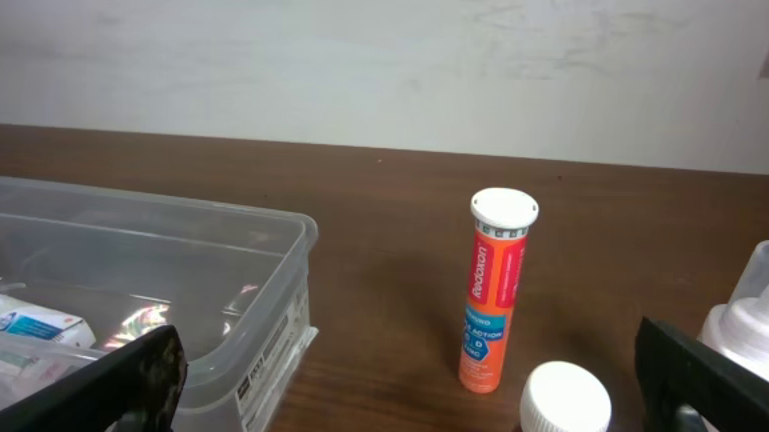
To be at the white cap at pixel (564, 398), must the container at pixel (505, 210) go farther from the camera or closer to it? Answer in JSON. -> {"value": "closer"}
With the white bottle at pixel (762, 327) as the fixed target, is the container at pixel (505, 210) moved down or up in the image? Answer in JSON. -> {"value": "down"}
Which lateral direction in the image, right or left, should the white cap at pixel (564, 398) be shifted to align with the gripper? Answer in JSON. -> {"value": "left"}
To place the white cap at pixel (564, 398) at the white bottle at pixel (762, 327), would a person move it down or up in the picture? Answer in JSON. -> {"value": "up"}
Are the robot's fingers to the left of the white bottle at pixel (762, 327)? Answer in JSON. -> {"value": true}
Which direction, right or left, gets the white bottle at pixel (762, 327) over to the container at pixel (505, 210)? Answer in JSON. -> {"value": "left"}
